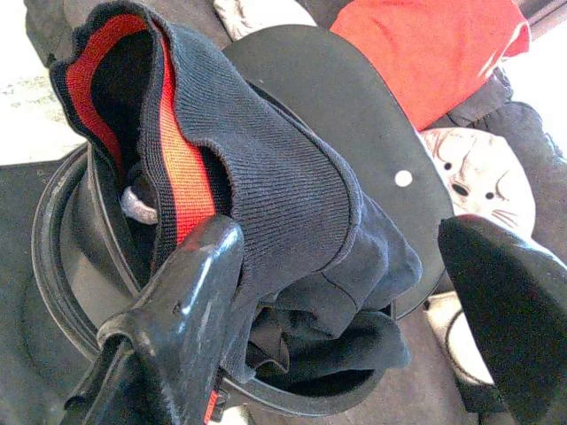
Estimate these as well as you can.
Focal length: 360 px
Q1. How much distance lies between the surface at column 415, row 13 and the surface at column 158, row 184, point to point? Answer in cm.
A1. 98.8 cm

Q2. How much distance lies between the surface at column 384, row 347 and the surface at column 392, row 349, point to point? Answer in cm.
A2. 0.9 cm

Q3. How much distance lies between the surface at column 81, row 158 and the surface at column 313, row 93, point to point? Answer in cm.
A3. 31.2 cm

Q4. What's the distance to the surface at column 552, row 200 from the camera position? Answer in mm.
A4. 956 mm

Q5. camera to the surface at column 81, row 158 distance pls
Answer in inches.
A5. 10.4 in

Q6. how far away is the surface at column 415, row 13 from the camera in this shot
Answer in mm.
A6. 892 mm

